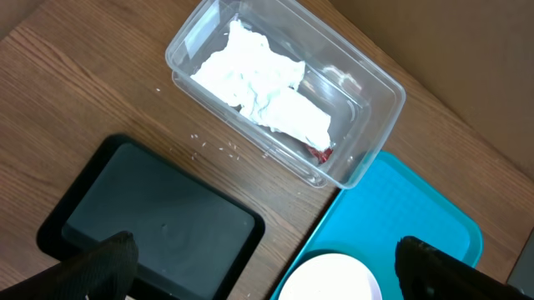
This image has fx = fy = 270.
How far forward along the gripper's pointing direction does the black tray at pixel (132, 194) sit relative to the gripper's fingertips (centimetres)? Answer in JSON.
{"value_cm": 27.0}

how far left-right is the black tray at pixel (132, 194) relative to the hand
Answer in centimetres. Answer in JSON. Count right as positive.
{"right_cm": -20.9}

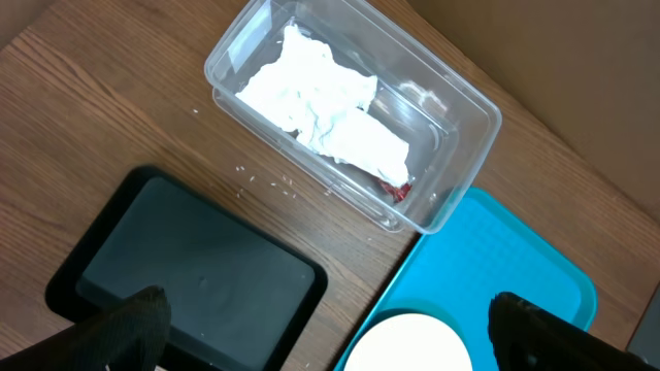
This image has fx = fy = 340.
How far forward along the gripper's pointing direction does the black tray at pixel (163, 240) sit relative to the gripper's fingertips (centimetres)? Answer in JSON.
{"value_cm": 27.0}

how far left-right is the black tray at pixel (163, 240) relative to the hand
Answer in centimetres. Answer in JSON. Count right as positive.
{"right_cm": -20.9}

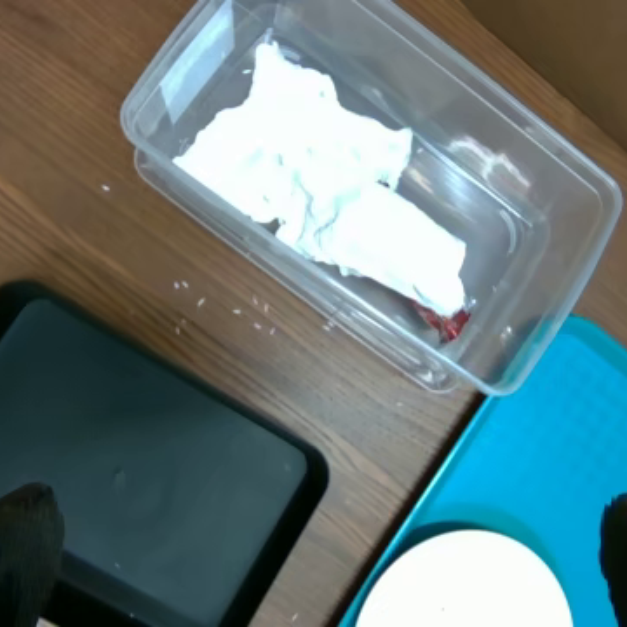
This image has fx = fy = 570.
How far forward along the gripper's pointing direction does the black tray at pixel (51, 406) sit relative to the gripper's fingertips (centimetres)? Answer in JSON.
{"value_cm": 27.2}

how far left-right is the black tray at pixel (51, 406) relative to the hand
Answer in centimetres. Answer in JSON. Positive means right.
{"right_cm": -21.0}

